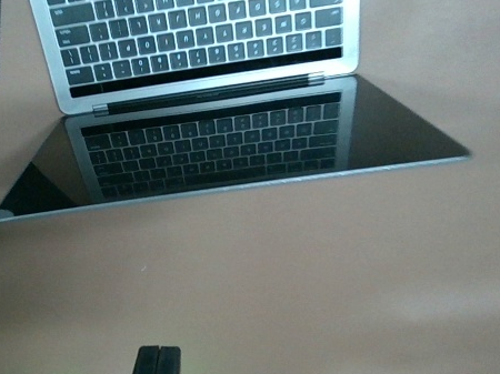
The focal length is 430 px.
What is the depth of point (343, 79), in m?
0.421
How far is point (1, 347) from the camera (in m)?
0.589
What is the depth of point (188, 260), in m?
0.529
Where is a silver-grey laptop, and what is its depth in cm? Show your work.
Location: (150, 21)
Opposite edges: (38, 26), (358, 26)
Size in pixels = 358 - 38 = 320 px
Real size ~ 30.4 cm
Distance = focal length * real size / size in pixels = 430 * 30.4 / 320 = 40.9 cm
